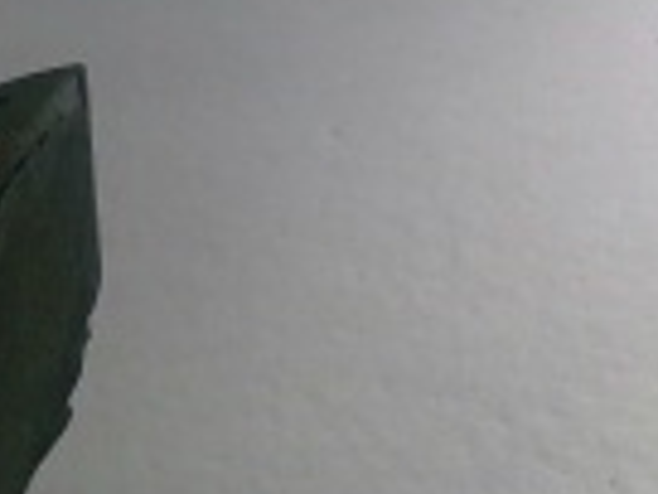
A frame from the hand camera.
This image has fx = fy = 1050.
Along the camera's viewing axis, the spot at pixel column 466, row 196 is 17.3 cm out.
The segment joining the spot at pixel column 466, row 196 and the spot at pixel column 166, row 239 has a length of 4.9 cm.
The spot at pixel column 229, row 443 lies at roughly 14.5 cm from the camera.
The actual distance between the spot at pixel column 433, row 293 and the spot at pixel column 365, row 331 is close to 1.3 cm.
In this image, the depth of the spot at pixel column 166, row 239 is roughly 15.9 cm.
The picture puts the spot at pixel column 365, row 331 at a depth of 15.7 cm.
The depth of the spot at pixel column 447, row 191 is 17.3 cm.
The spot at pixel column 326, row 268 appears at a camera distance of 16.1 cm.
